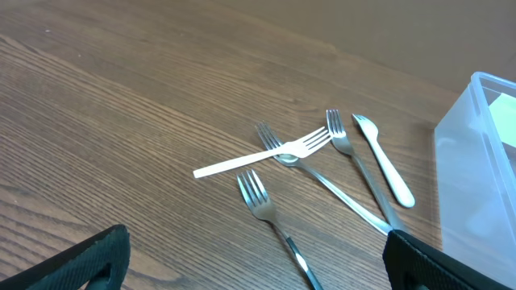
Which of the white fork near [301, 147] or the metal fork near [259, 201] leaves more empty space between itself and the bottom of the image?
the white fork
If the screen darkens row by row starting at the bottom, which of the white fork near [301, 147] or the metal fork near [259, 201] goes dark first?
the metal fork
